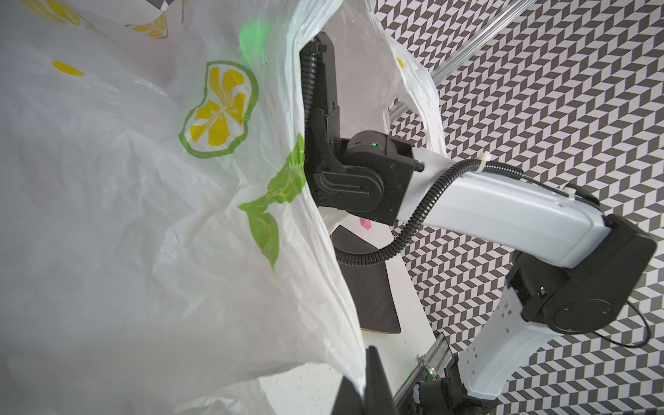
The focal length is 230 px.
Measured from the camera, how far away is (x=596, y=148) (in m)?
0.60

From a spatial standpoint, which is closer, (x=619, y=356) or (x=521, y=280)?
(x=521, y=280)

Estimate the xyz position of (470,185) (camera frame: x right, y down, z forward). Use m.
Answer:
(0.104, -0.030, 0.201)

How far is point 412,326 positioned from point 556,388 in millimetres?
381

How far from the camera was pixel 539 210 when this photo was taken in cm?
20.3

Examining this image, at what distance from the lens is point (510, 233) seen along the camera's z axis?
0.22m

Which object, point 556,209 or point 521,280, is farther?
point 521,280

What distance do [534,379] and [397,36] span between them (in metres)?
0.94

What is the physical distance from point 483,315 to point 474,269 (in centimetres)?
12.5

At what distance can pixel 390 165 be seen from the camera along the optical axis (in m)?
0.19

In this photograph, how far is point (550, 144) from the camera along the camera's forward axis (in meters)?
0.65

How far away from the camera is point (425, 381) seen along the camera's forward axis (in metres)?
0.51

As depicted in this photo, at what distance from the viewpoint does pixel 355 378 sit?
0.237ft

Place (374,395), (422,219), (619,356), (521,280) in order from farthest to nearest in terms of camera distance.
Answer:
(619,356)
(521,280)
(422,219)
(374,395)

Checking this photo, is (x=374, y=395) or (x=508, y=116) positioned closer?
(x=374, y=395)

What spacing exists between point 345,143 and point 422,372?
526 millimetres

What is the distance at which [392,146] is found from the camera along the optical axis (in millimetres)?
202

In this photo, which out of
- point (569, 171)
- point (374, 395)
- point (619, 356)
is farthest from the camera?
point (569, 171)

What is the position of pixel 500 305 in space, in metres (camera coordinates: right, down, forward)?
(0.201, 0.103, 0.312)

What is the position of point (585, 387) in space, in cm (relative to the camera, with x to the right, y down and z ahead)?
(56.3, 36.6, 55.2)

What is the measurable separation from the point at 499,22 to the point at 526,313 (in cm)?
83.2

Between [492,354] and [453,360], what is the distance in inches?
4.36

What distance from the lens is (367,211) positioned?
0.694 feet
